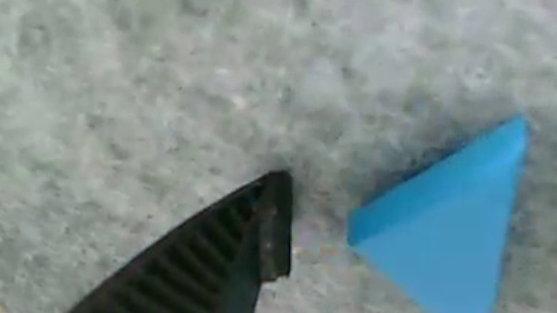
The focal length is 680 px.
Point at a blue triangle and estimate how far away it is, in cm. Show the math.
Location: (431, 234)
Edge pixels: (361, 208), (506, 237)
Apparent size = sqrt((506 - 361)^2 + (237 - 208)^2) = 148 px
Actual size ≈ 2.6 cm
Depth = focal length * actual size / apparent size = 680 * 2.6 / 148 = 11.9 cm
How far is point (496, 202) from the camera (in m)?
0.110
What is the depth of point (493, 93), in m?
0.109
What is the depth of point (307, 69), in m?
0.113
